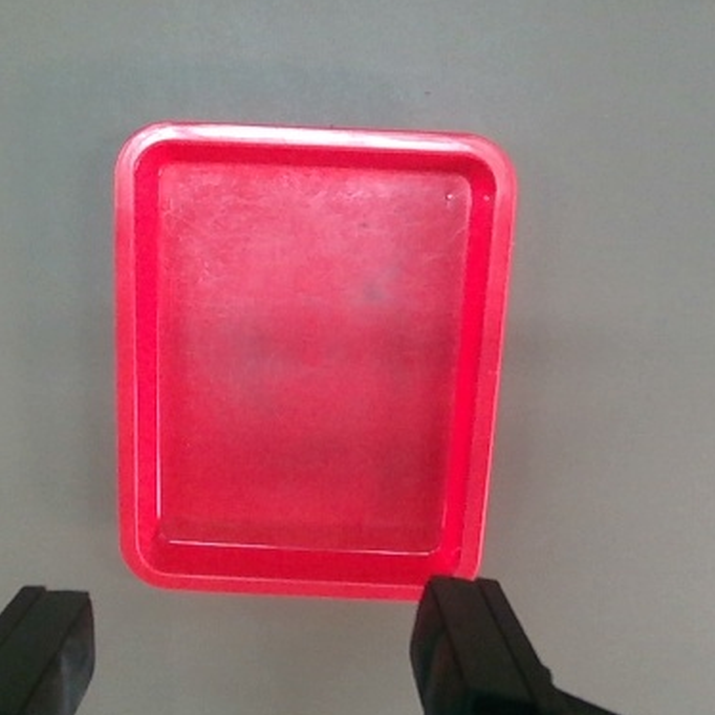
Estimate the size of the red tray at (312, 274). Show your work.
Physical span: about 32.9 cm
Edge pixels: (299, 593), (316, 131)
Span in the image = sqrt((316 - 299)^2 + (593 - 131)^2) = 462 px
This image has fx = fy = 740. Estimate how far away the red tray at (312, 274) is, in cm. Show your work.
Depth = focal length * physical span / span in the image = 740 * 32.9 / 462 = 52.7 cm
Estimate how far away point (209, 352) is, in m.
0.54
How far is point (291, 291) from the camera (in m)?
0.53
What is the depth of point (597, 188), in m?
0.51
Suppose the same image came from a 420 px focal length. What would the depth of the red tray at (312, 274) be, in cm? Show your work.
Depth = focal length * physical span / span in the image = 420 * 32.9 / 462 = 29.9 cm
